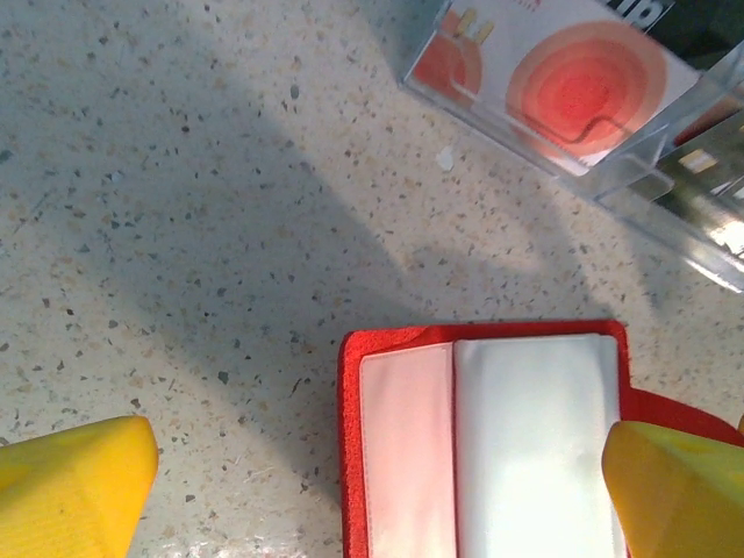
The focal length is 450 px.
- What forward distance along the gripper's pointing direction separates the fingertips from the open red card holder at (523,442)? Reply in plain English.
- About 6.1 cm along the axis.
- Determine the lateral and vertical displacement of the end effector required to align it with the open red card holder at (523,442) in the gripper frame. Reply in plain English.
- Move 5.7 cm right and 6.3 cm down.
